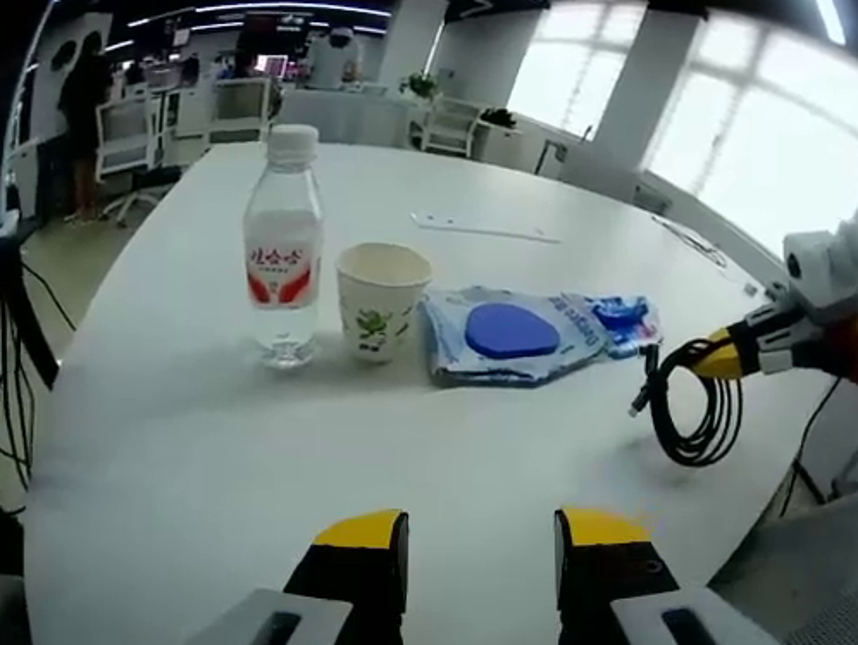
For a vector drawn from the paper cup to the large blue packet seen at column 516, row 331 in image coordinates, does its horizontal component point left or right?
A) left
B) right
B) right
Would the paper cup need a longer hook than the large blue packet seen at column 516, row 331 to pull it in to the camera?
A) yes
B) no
B) no
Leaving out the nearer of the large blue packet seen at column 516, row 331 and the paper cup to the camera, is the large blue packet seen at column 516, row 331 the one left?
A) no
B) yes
B) yes
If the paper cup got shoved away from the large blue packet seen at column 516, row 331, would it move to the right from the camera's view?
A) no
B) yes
A) no
